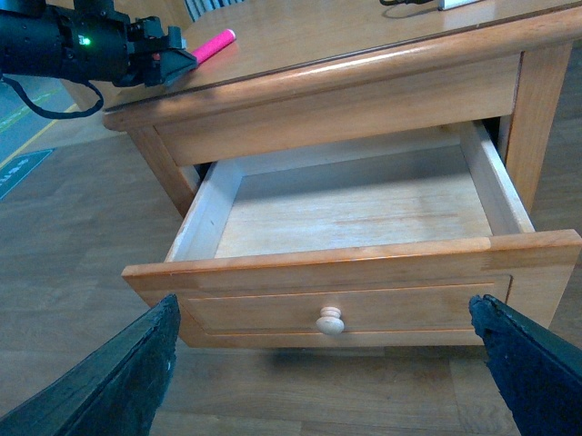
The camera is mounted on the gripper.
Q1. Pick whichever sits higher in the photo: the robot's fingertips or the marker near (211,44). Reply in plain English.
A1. The marker near (211,44) is higher in the photo.

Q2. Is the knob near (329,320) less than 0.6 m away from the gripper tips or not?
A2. yep

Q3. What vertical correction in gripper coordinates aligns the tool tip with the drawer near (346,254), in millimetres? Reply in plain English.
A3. The up/down move of the end effector in its own frame that lines it up with the drawer near (346,254) is 92 mm down.

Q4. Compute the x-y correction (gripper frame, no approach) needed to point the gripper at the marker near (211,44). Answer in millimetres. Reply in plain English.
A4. The alignment correction needed for the marker near (211,44) in the gripper's own frame is 109 mm left and 38 mm up.

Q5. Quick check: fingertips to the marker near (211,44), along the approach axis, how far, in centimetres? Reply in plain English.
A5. In the gripper's forward direction, the gap from the tips to the marker near (211,44) measures 42.1 cm.

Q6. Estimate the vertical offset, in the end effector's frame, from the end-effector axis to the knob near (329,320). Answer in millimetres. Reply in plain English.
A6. The TCP, moving up or down in gripper coordinates to center on the knob near (329,320), needs to go 167 mm down.

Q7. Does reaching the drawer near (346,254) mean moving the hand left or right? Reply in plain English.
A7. Relative to the end effector, the drawer near (346,254) falls on the right.

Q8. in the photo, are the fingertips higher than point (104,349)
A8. Yep.

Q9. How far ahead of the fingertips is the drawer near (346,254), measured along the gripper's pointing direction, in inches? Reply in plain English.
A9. The drawer near (346,254) lies ahead of the gripper tips, along the gripper axis, by 6.1 in.

